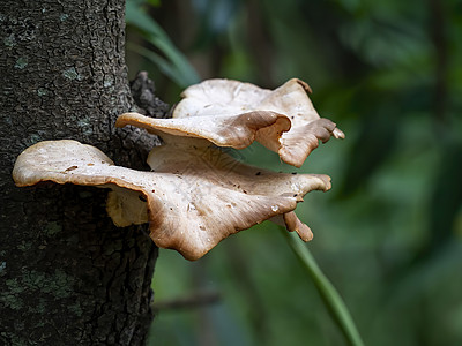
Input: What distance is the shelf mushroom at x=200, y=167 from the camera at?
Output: 51.5 centimetres.
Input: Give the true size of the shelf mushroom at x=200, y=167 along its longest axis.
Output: 18.0 centimetres.
